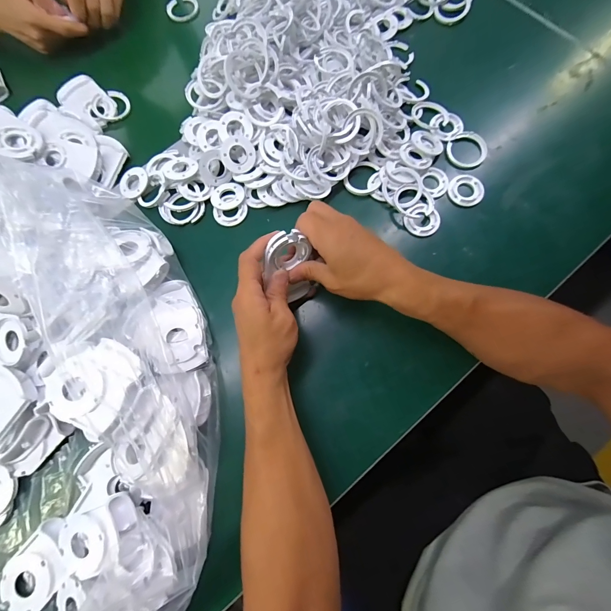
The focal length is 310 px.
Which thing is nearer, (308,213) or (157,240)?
(308,213)

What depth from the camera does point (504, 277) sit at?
14.42 inches

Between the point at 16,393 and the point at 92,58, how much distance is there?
62.4 centimetres

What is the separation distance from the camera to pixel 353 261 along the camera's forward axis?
281 mm

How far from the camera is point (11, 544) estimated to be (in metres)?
0.35

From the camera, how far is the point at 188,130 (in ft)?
1.36

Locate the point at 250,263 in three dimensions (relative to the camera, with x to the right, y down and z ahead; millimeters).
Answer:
(-51, -40, 301)

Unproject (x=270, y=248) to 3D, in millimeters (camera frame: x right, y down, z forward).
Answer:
(-33, -56, 308)

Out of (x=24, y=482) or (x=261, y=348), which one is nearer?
(x=261, y=348)

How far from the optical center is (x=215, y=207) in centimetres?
41.3

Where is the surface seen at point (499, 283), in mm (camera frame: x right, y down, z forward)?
(239, -26, 368)

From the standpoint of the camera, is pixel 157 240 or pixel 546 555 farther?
pixel 157 240

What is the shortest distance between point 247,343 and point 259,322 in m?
0.02

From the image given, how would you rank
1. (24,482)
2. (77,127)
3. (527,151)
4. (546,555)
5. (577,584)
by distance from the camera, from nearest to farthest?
1. (577,584)
2. (546,555)
3. (24,482)
4. (527,151)
5. (77,127)

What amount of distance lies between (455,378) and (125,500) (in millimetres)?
353

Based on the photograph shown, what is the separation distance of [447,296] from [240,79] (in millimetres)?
371

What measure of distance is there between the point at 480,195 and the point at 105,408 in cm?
48.8

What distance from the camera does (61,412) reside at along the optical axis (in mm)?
319

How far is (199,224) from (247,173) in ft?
0.30

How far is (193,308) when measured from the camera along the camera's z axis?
37.6 cm

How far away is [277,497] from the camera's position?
0.912 feet

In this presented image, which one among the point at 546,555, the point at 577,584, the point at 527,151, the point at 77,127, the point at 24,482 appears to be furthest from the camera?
the point at 77,127

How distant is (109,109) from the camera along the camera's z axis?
18.75 inches
